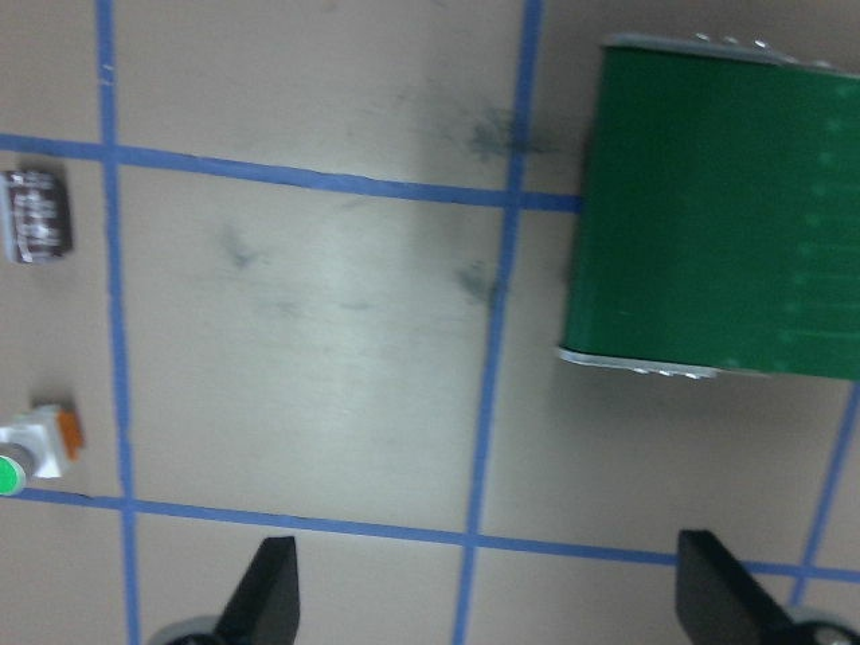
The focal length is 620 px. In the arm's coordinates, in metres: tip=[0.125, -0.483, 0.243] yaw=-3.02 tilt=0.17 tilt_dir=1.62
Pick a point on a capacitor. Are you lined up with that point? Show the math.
Capacitor: at (36, 217)
Spot straight below the gripper: (457, 309)
Offset right in the image ≈ -0.250 m
Offset up in the image ≈ 0.064 m
Image right, in the arm's axes = (cos(yaw), sin(yaw)) = (cos(-3.02), sin(-3.02)) = (-0.993, -0.121)
Image up, in the arm's axes = (-sin(yaw), cos(yaw)) = (0.121, -0.993)
Move = offset right × image right + offset up × image up = -0.250 × (-0.993, -0.121) + 0.064 × (0.121, -0.993) = (0.256, -0.033) m
New position = tip + move = (0.125, -0.483) + (0.256, -0.033) = (0.381, -0.516) m
Length of the move = √(0.256² + (-0.033)²) = 0.258 m
Lined up (within 0.02 m)? 0.258 ≥ 0.02, so no
